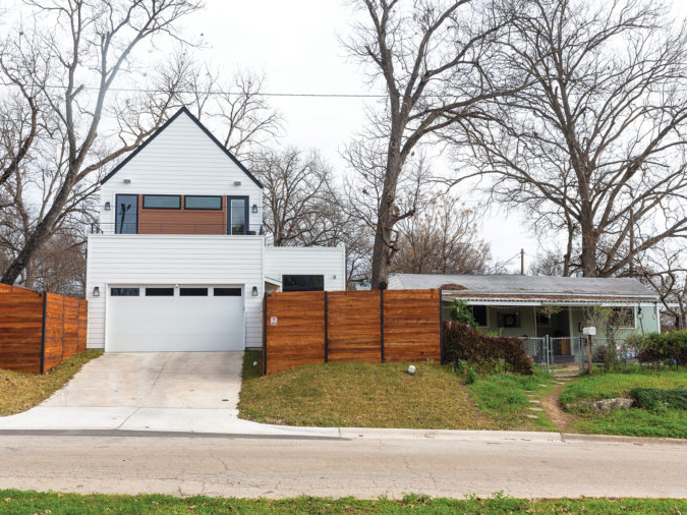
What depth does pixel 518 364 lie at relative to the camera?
14844 millimetres

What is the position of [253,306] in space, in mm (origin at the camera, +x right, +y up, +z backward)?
(-3121, -1719, -19388)

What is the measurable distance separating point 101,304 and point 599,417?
15215 millimetres

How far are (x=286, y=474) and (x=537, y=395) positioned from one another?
798 cm

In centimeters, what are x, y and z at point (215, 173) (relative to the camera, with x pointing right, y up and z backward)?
(-493, 322, -2136)

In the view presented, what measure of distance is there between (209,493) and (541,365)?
1354cm

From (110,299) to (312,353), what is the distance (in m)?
8.02

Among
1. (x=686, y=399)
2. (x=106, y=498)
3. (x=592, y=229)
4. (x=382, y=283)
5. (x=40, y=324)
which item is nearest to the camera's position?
(x=106, y=498)

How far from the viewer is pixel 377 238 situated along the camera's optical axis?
1907 centimetres

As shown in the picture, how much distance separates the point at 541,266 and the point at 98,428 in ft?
171

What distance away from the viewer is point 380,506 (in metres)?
5.75

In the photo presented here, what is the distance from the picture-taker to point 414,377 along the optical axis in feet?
45.2

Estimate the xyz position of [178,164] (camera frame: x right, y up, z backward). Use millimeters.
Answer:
(-6282, 3546, -21165)

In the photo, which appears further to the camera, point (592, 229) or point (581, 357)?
point (592, 229)

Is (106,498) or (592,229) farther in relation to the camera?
(592,229)

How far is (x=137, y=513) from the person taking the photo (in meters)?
5.21

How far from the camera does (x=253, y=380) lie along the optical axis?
14.9 m

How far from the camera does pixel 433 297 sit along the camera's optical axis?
15.3 metres

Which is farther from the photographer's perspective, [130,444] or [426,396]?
[426,396]

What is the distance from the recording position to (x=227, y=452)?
27.4ft

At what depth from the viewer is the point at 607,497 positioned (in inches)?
258

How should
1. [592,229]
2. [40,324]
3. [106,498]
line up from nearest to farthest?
[106,498] → [40,324] → [592,229]

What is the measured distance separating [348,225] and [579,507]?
1283 inches
